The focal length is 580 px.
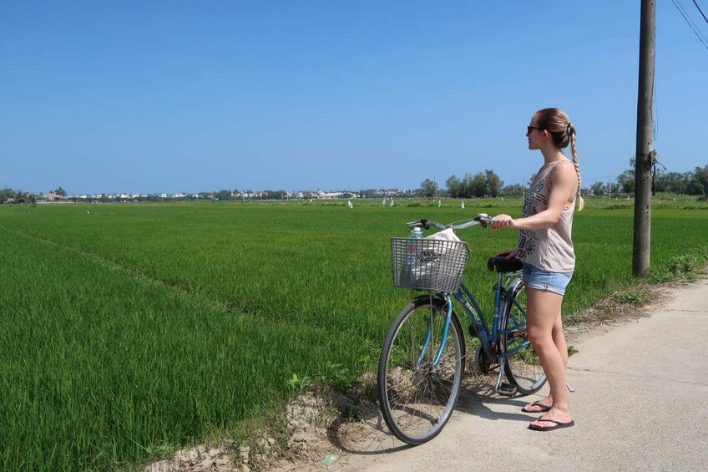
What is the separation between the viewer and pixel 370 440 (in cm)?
334

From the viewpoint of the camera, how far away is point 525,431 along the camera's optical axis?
3.41 metres

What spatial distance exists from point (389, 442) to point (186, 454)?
3.69 feet

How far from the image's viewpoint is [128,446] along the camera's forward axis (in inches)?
113

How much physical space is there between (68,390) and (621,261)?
1021cm

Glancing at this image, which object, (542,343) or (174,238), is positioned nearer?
(542,343)

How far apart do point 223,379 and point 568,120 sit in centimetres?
261

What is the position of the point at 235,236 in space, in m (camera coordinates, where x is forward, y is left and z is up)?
(21.06, 4.32, 0.00)

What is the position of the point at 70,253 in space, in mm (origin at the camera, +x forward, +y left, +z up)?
(14680, 7172, -444)

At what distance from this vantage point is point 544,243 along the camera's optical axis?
11.0 feet

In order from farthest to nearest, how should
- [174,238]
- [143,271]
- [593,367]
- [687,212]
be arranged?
[687,212], [174,238], [143,271], [593,367]

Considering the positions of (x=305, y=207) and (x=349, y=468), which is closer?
(x=349, y=468)

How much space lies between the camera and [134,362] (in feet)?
13.3

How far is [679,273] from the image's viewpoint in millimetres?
9648

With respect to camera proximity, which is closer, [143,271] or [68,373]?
[68,373]

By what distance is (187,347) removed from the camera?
456cm

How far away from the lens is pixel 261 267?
1083cm

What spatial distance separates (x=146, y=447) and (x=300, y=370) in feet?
4.36

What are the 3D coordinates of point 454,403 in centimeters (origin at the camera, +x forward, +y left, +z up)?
(346, -60, -100)

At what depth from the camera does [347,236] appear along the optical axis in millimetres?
20406

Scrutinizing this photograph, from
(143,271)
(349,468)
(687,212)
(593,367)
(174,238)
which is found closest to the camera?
(349,468)

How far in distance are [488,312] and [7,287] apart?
269 inches

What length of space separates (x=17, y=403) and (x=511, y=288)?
121 inches
